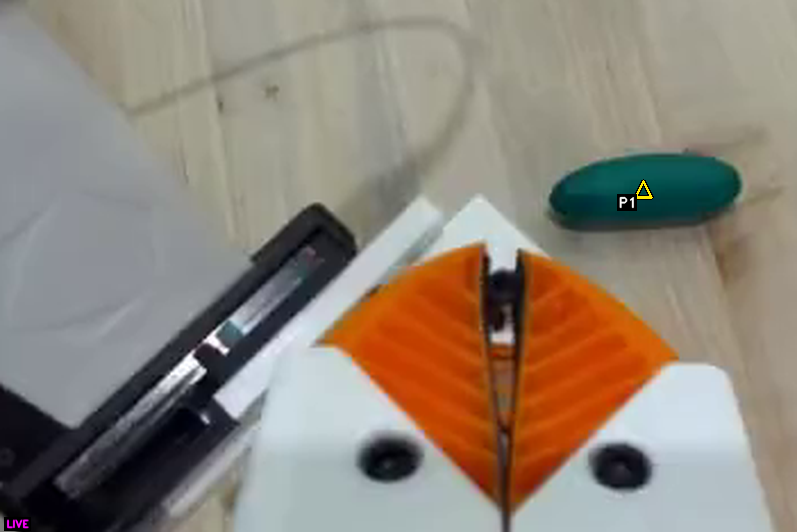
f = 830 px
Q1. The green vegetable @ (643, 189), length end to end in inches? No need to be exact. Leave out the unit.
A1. 4

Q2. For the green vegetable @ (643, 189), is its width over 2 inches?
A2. no

